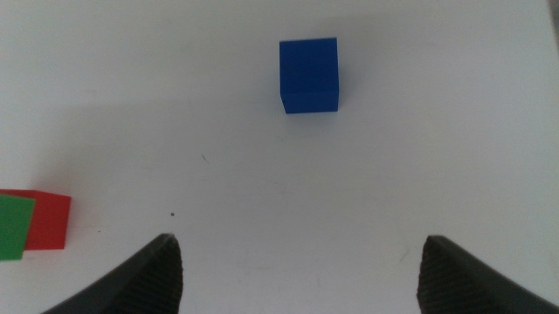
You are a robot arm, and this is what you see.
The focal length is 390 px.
Query: If I widen the canvas only on the side where the green cube at pixel (16,206) lies relative to the gripper, do I extend the left or right edge?
Result: left
Query: If you ran np.flipud on the photo, which side would the green cube at pixel (16,206) appear on, left or right?
Result: left
